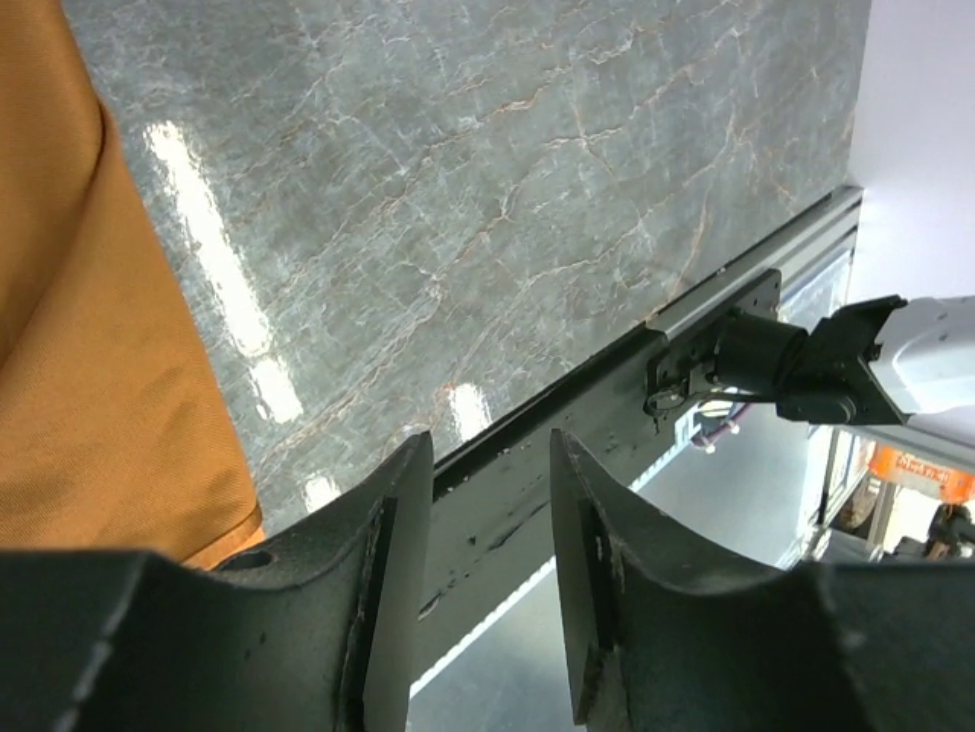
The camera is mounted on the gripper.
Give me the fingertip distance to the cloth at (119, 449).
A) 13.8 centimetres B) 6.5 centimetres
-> A)
